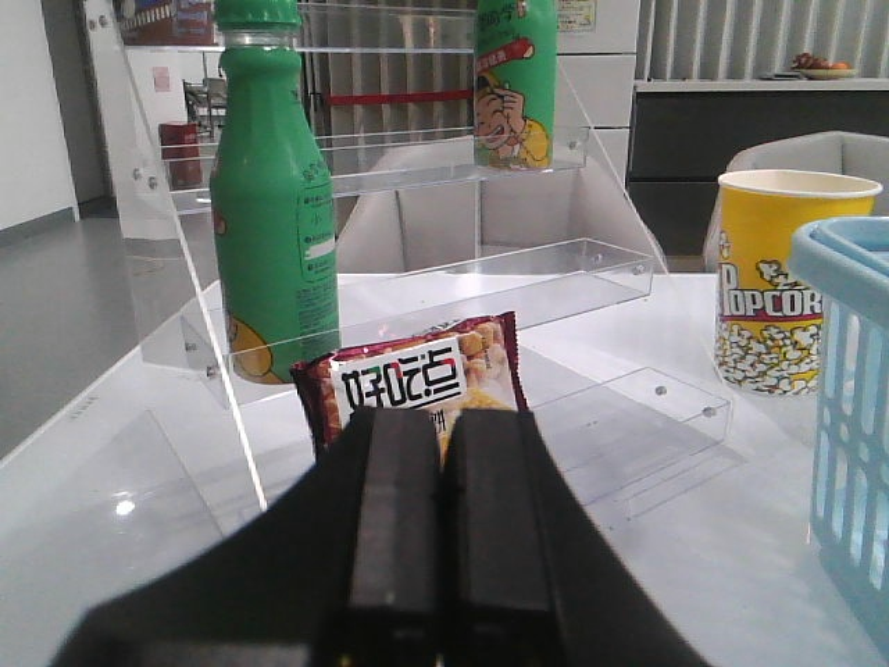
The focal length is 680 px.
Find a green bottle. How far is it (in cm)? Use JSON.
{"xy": [272, 207], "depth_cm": 35.2}
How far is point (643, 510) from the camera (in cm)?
43.8
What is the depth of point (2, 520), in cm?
43.4
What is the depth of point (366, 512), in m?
0.083
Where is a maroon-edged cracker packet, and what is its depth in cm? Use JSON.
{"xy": [416, 382], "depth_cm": 37.3}
